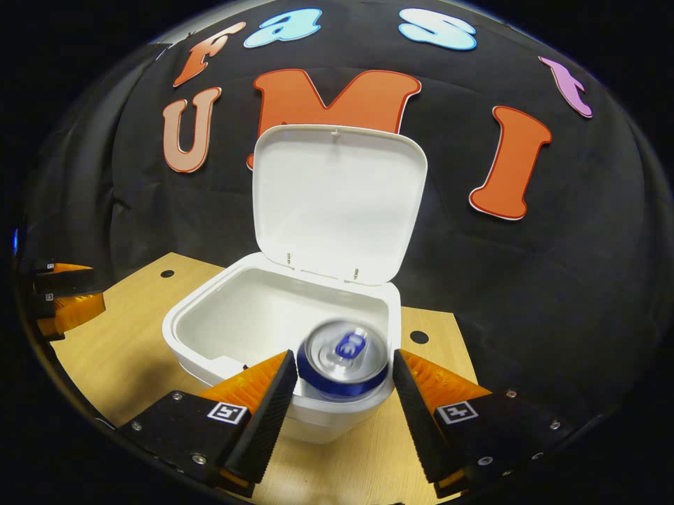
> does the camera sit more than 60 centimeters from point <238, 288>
Nope
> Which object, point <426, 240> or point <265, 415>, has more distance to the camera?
Point <426, 240>
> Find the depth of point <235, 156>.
44.5 centimeters
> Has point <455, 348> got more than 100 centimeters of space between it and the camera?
Nope
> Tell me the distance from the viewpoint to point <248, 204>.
51.8 centimeters
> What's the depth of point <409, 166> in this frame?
19.2 centimeters
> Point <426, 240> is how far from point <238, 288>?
39.3 centimeters
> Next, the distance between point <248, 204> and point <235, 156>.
14.3 centimeters
